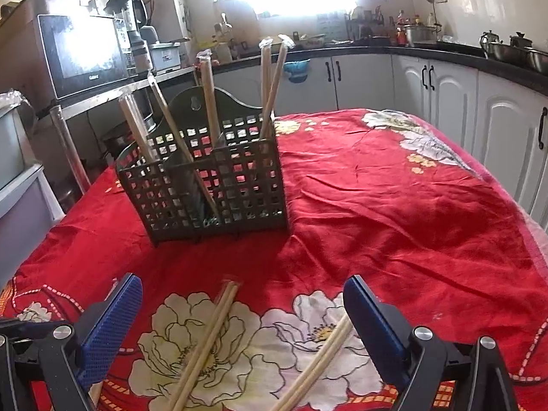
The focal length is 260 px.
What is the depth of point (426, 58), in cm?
91.1
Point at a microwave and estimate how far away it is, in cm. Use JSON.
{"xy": [82, 49], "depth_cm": 57.2}
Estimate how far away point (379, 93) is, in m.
1.42
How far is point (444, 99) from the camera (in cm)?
88.5
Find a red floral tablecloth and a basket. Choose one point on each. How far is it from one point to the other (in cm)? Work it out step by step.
Red floral tablecloth: at (394, 204), depth ≈ 25.9 cm
Basket: at (211, 177), depth ≈ 26.7 cm
Offset across the image ≈ 20.3 cm
Depth offset = 26.7 − 25.9 = 0.8 cm
Straight-line distance = √(offset across the image² + depth offset²) = √(20.3² + 0.8²) = 20.3 cm
